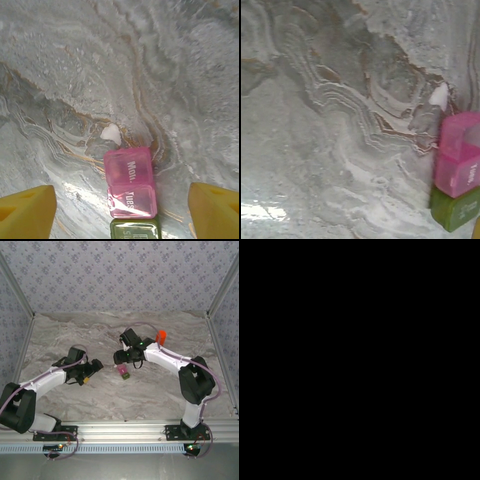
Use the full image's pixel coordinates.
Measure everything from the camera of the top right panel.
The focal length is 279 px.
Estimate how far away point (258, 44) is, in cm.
11.4
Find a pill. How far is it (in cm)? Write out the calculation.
Location: (439, 96)
Opposite edges: (437, 104), (447, 84)
Span in the image = √((447 - 437)² + (104 - 84)²) = 22 px
True span ≈ 1.6 cm
Depth = focal length × true span / span in the image = 279 × 1.6 / 22 = 20.3 cm
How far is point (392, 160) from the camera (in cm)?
18.3
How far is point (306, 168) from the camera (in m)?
0.146
